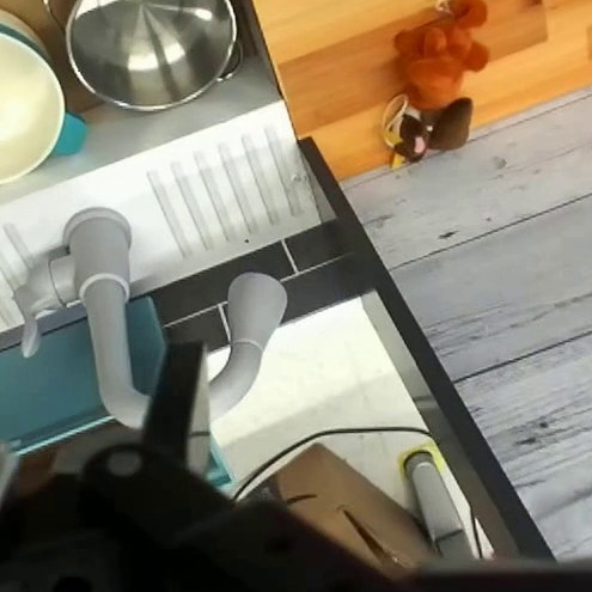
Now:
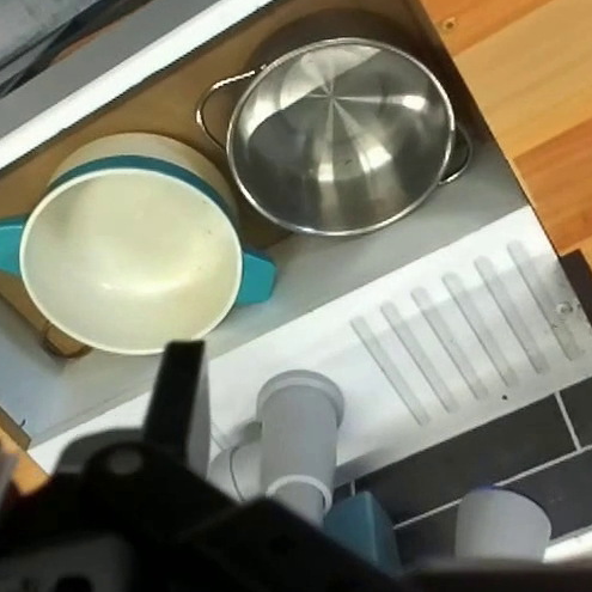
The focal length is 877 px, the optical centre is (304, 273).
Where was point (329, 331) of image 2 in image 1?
[127, 180]
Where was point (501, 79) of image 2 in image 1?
[278, 8]
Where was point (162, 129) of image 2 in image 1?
[2, 4]
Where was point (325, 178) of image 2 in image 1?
[131, 65]
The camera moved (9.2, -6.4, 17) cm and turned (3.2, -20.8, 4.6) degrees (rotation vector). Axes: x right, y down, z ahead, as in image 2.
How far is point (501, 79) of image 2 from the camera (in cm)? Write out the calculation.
Match in image 1: (278, 8)
Lens distortion: small
Without the rotation = (278, 8) rotated by (-3.2, 20.8, -4.6) degrees = (584, 38)
Shift in x = 584 - 501 = 83 px
Pixels from centre = 584 - 304 = 280 px
Depth = (focal length * move right - pixels from centre * move ahead) / shift = (877 * 9.2 - 280 * 17) / 83 = (8068.4 - 4760) / 83 = 3308.4 / 83 = 39.9 cm
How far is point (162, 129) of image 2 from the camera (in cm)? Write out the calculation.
Match in image 1: (2, 4)
Lens distortion: small
Without the rotation = (2, 4) rotated by (-3.2, 20.8, -4.6) degrees = (316, 82)
Shift in x = 316 - 162 = 154 px
Pixels from centre = 316 - 304 = 12 px
Depth = (focal length * move right - pixels from centre * move ahead) / shift = (877 * 9.2 - 12 * 17) / 154 = (8068.4 - 204) / 154 = 7864.4 / 154 = 51.1 cm
